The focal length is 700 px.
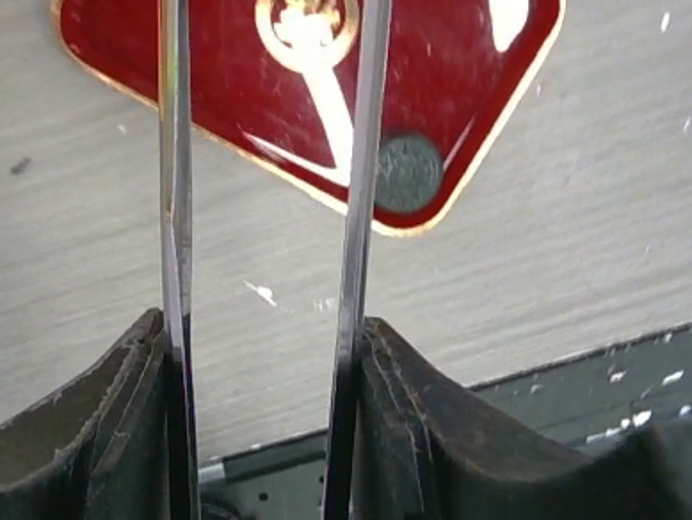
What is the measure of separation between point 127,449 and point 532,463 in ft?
0.143

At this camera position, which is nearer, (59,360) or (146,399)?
(146,399)

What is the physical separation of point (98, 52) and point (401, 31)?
166mm

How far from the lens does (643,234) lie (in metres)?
0.448

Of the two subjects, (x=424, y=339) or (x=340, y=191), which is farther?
(x=424, y=339)

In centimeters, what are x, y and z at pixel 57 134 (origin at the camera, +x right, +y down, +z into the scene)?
(-16.2, -7.0, 37.7)

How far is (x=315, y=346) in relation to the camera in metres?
0.437

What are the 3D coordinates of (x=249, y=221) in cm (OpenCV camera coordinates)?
(-5.7, -2.3, 40.8)

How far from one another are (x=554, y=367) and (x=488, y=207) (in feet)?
0.391

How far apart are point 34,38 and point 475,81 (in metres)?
0.246

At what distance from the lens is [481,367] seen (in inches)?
18.06

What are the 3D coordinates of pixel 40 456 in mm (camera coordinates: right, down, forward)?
(-32, 20, 70)

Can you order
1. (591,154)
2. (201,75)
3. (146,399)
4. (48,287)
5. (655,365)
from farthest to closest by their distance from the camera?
(655,365) → (591,154) → (48,287) → (201,75) → (146,399)

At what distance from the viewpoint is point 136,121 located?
0.382m

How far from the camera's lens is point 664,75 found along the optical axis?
42.1 centimetres

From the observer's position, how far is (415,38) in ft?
1.277

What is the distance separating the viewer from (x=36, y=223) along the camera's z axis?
389 mm

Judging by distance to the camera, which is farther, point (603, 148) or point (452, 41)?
point (603, 148)

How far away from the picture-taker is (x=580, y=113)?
41.9 centimetres

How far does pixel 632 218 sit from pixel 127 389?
40.8 centimetres

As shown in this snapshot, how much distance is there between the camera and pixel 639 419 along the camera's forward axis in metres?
0.486

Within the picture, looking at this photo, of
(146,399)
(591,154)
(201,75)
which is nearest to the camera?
(146,399)

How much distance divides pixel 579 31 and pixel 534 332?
18.4 cm
